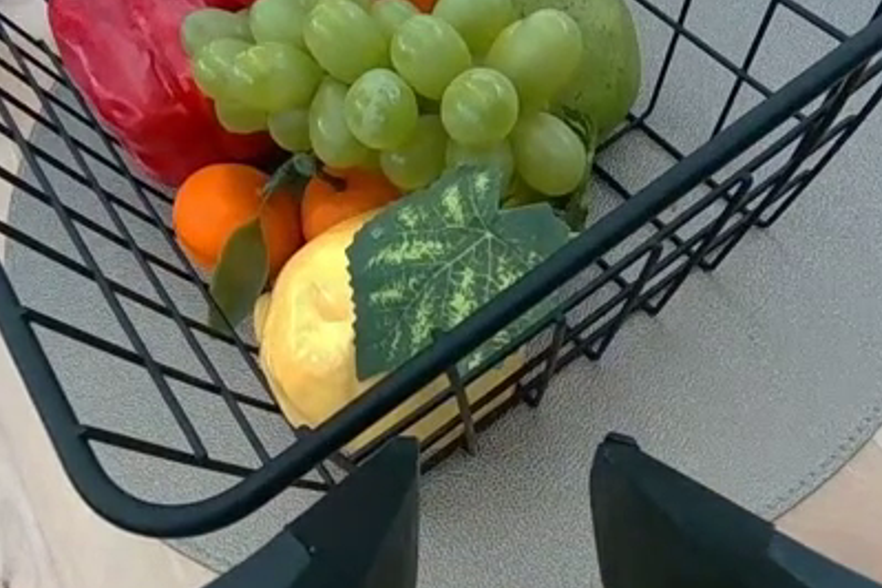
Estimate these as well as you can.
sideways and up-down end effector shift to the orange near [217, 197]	8.5 cm left, 1.7 cm up
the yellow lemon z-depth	17.6 cm
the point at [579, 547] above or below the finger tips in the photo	below
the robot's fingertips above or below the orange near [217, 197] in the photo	below
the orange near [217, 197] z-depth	23.1 cm
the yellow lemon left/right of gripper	left
